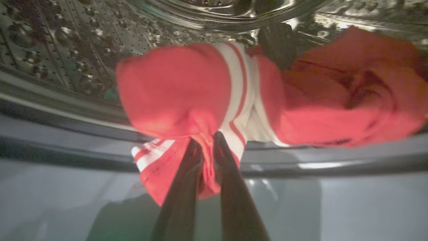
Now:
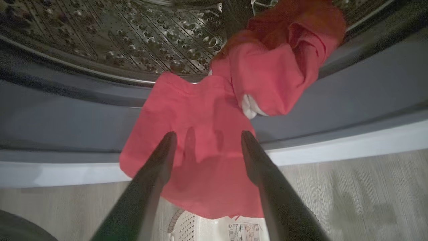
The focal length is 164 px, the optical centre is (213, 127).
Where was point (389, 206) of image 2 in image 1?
out of view
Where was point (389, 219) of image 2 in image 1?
out of view
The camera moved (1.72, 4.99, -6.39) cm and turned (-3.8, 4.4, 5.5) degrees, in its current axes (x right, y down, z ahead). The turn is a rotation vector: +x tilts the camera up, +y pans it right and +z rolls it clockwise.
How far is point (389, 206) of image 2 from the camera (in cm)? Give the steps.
Same point in image 1: out of view, so can't triangulate
Depth by eye ≈ 46.9 cm
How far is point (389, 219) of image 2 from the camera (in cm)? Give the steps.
Same point in image 1: out of view, so can't triangulate
Depth by eye ≈ 45.9 cm
